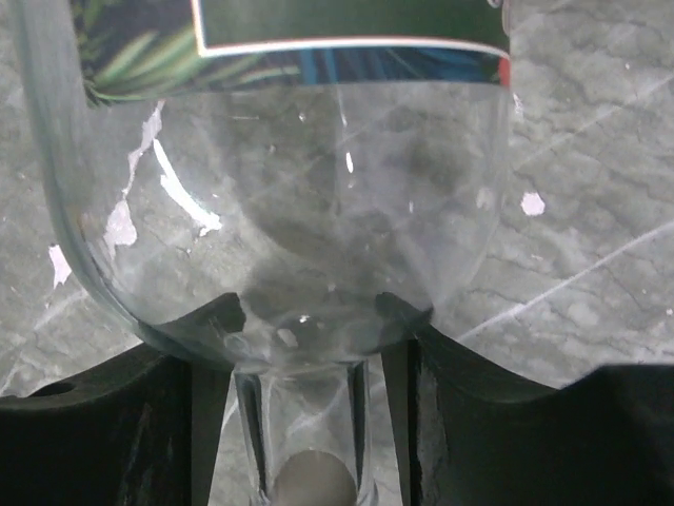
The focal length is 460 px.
further back: the spot at pixel x=588, y=347 or the spot at pixel x=451, y=442 = spot at pixel x=588, y=347
the spot at pixel x=579, y=138 vs the spot at pixel x=385, y=335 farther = spot at pixel x=579, y=138
depth reading for the spot at pixel x=43, y=302 (mm) = 166
